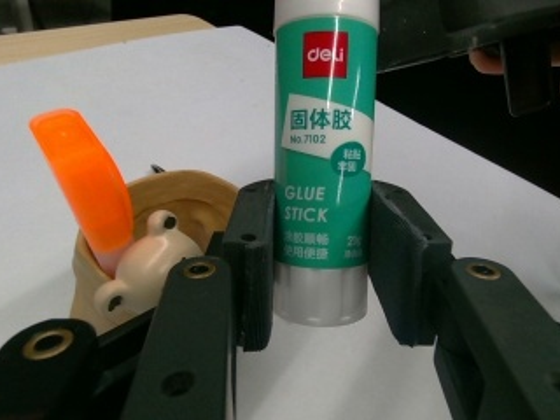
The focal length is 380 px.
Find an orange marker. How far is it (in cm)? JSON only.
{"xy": [77, 156], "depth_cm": 9.9}
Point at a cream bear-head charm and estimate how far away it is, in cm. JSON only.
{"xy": [132, 293], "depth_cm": 11.2}
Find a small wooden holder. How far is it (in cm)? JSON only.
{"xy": [188, 193], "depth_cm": 18.8}
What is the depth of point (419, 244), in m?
0.070
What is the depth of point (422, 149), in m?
0.426
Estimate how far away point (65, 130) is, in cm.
10.3
